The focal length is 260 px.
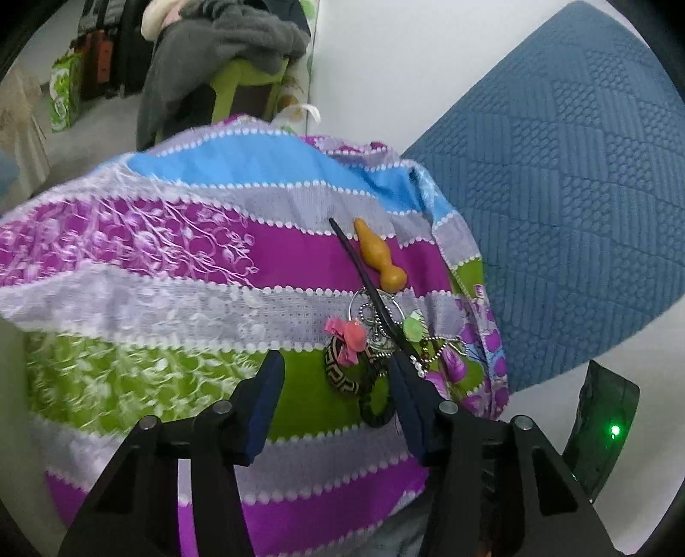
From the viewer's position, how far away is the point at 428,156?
0.303 meters

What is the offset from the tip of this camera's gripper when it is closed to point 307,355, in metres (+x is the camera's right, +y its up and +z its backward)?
(-0.021, -0.014, -0.056)

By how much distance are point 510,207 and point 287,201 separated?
9.53 inches

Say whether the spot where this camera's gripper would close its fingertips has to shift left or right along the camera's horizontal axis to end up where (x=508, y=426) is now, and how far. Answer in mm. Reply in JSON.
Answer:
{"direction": "right", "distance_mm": 59}

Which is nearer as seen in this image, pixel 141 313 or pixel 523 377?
pixel 141 313

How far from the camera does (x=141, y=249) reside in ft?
0.509

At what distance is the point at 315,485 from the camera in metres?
0.138

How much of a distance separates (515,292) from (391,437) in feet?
0.672

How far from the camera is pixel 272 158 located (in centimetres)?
24.4

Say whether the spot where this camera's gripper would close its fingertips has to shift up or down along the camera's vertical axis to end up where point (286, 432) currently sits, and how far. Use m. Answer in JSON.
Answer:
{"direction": "down", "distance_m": 0.059}

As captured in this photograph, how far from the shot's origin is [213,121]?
46.2 centimetres

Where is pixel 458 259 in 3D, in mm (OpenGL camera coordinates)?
(138, 32, -276)

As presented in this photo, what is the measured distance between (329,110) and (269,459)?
0.706 metres

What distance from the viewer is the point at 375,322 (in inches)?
9.18

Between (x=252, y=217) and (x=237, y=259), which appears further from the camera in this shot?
(x=252, y=217)

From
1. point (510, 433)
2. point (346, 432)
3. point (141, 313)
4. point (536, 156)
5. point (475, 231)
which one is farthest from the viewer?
point (475, 231)

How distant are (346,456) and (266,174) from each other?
260mm

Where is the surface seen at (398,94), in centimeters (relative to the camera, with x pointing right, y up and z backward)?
(11.5, 35.8, -38.3)

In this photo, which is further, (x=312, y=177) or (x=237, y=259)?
(x=312, y=177)

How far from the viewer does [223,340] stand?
16.4 centimetres

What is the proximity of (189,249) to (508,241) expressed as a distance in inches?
12.37

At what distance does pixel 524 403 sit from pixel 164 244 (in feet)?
1.580

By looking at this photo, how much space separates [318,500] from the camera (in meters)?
0.132

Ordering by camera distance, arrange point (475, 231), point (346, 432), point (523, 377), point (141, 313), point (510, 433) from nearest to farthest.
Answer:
point (510, 433) < point (141, 313) < point (346, 432) < point (523, 377) < point (475, 231)

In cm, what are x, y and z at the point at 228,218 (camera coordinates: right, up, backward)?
(-8.3, 5.3, -18.8)

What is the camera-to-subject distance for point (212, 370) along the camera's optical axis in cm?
15.2

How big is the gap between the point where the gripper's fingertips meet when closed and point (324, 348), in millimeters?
67
